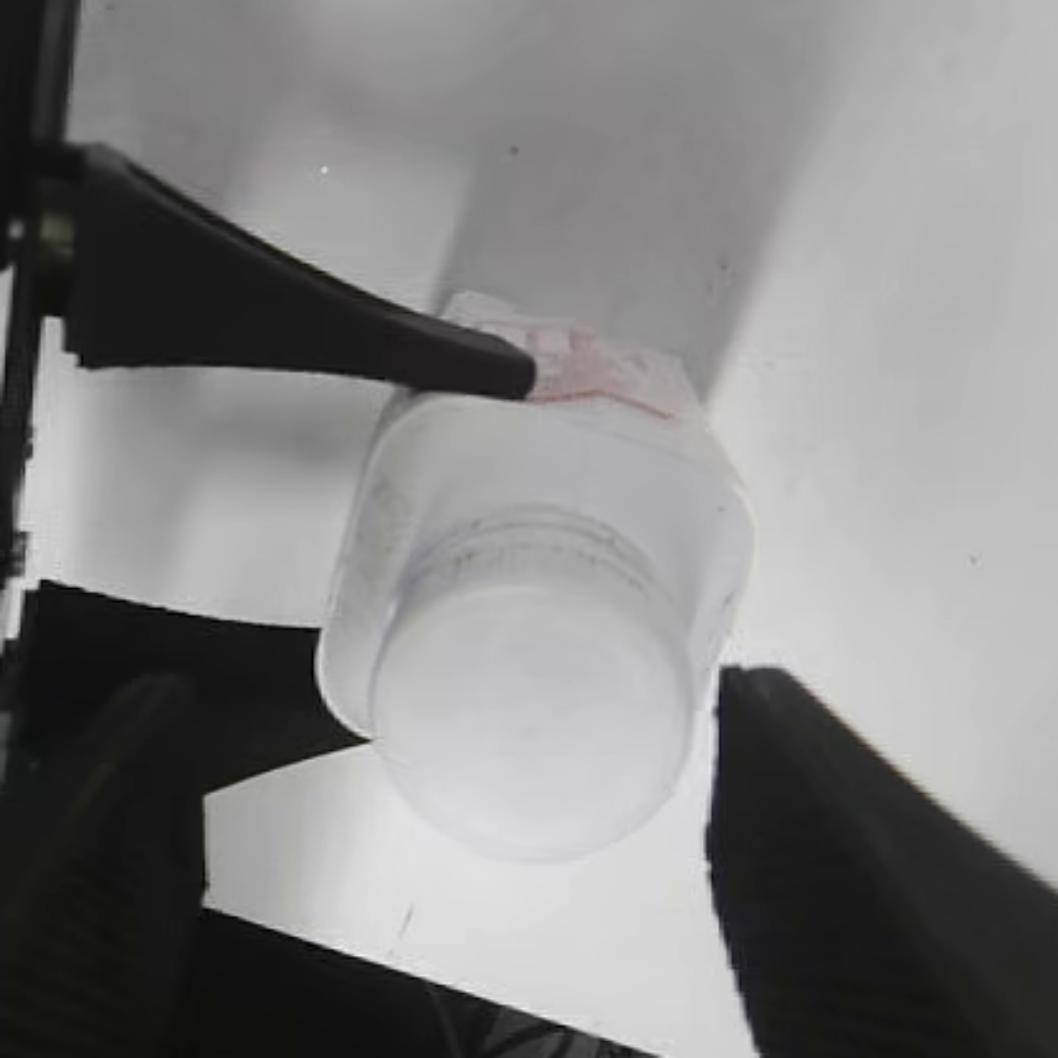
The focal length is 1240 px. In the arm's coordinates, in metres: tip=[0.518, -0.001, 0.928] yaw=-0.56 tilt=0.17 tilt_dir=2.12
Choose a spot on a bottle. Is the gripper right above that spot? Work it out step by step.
Bottle: at (542, 512)
Where the gripper would land: (488, 646)
Gap right in the image ≈ 0.005 m
Gap up in the image ≈ 0.009 m
Image right, in the arm's axes = (cos(yaw), sin(yaw)) = (cos(-0.56), sin(-0.56)) = (0.847, -0.531)
Image up, in the arm's axes = (-sin(yaw), cos(yaw)) = (0.531, 0.847)
Move = gap right × image right + gap up × image up = 0.005 × (0.847, -0.531) + 0.009 × (0.531, 0.847) = (0.009, 0.005) m
Goal = tip + move = (0.518, -0.001) + (0.009, 0.005) = (0.527, 0.004) m
Distance to move = √(0.009² + 0.005²) = 0.010 m
Lined up (within 0.02 m)? 0.010 < 0.02, so yes
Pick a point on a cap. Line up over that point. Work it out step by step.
Cap: at (532, 727)
Where the gripper would land: (488, 646)
Gap right in the image ≈ 0.005 m
Gap up in the image ≈ -0.010 m
Image right, in the arm's axes = (cos(yaw), sin(yaw)) = (cos(-0.56), sin(-0.56)) = (0.847, -0.531)
Image up, in the arm's axes = (-sin(yaw), cos(yaw)) = (0.531, 0.847)
Move = gap right × image right + gap up × image up = 0.005 × (0.847, -0.531) + (-0.010) × (0.531, 0.847) = (-0.001, -0.011) m
Goal = tip + move = (0.518, -0.001) + (-0.001, -0.011) = (0.517, -0.012) m
Distance to move = √((-0.001)² + (-0.011)²) = 0.011 m
Lined up already (within 0.02 m)? 0.011 < 0.02, so yes
